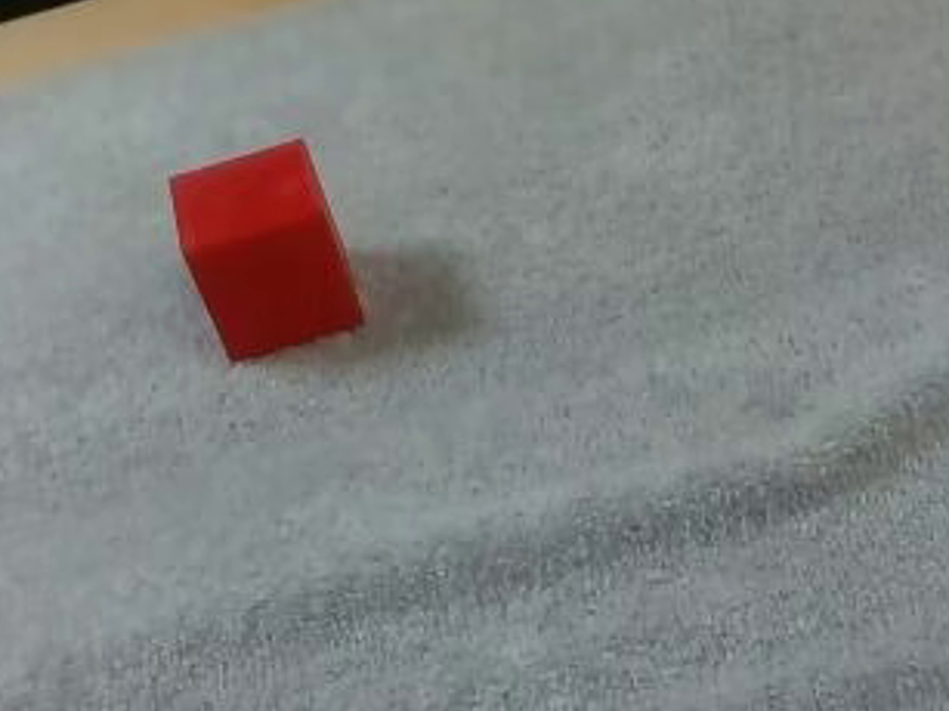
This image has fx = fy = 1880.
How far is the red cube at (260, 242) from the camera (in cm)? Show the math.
Physical size ≈ 5.2 cm
Edges: (234, 157), (292, 343)
Size in pixels = √((292 - 234)² + (343 - 157)²) = 195 px
Depth = focal length × physical size / size in pixels = 1880 × 5.2 / 195 = 50.1 cm
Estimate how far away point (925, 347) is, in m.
0.481
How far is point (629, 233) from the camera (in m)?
0.534
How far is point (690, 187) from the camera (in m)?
0.547
